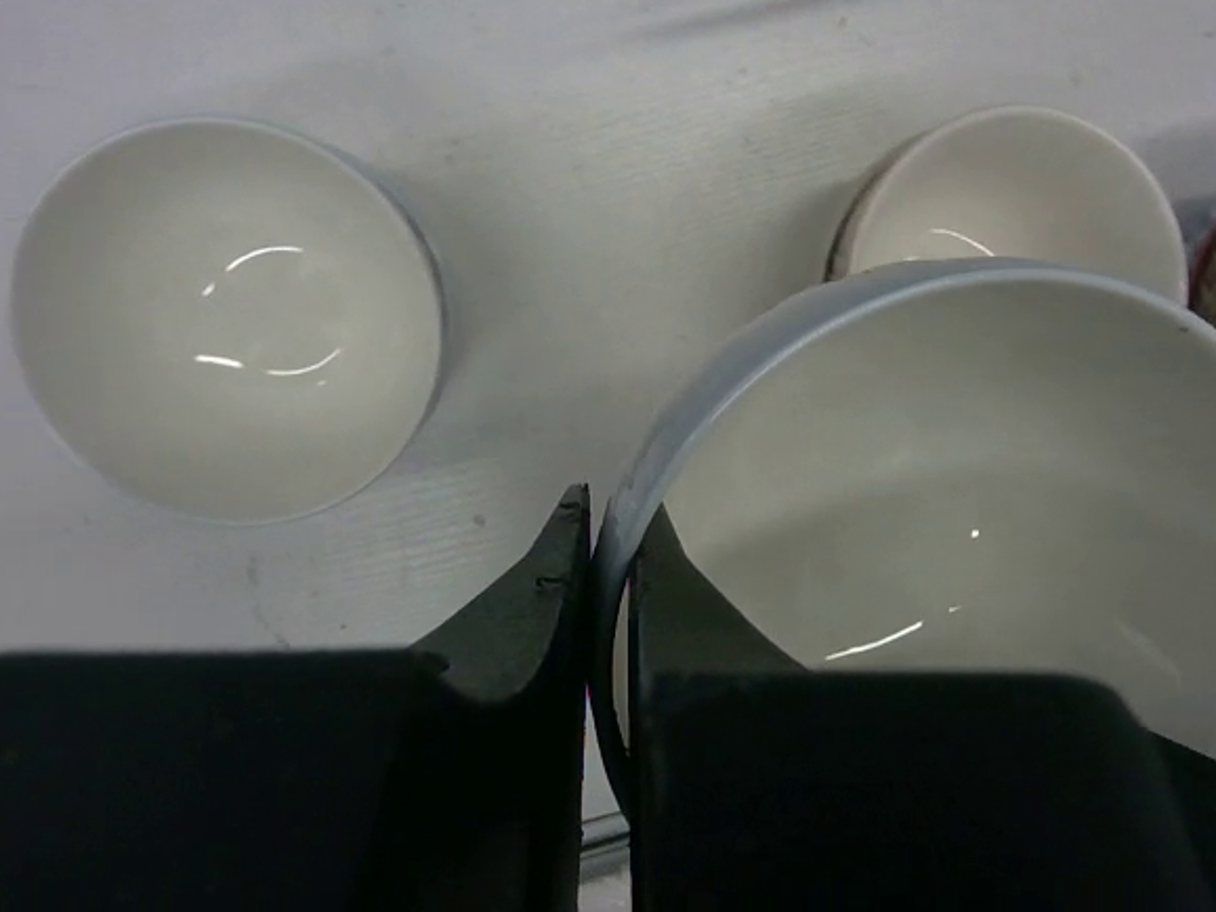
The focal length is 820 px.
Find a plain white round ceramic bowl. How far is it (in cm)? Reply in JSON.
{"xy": [229, 303], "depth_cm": 30.7}
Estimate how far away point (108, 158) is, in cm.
21.7
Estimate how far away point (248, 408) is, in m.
0.298
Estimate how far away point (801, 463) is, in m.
0.170
